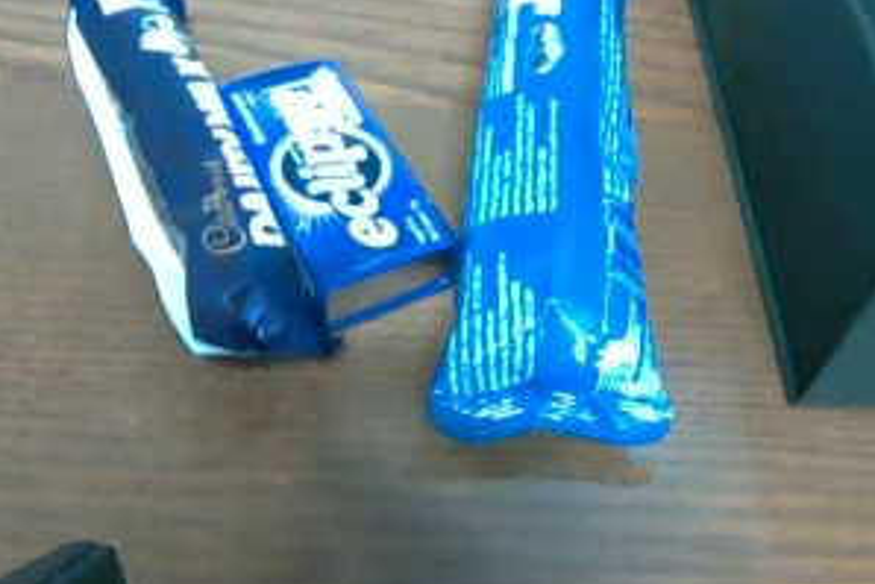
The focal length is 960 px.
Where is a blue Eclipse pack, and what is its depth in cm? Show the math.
Location: (371, 236)
Edge pixels: (276, 214), (398, 156)
Size in the image = √((398 - 276)² + (214 - 156)²) = 135 px
Real size ≈ 3.6 cm
Distance from the camera = focal length × real size / size in the image = 960 × 3.6 / 135 = 25.6 cm
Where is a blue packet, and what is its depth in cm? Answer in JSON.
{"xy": [547, 362], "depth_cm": 22.1}
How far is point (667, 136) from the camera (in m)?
0.317
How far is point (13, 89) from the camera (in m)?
0.283
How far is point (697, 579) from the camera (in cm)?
22.4
